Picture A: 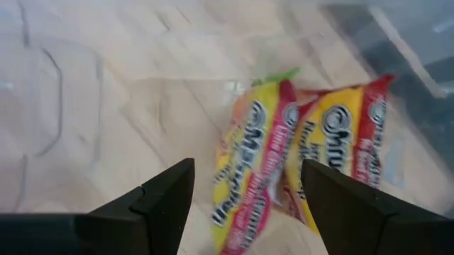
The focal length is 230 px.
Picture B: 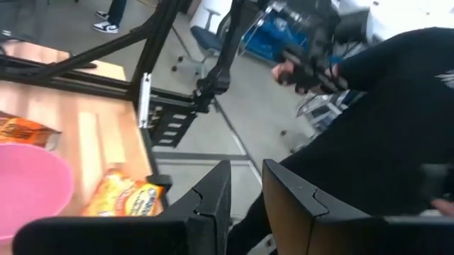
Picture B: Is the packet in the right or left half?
left
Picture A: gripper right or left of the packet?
left
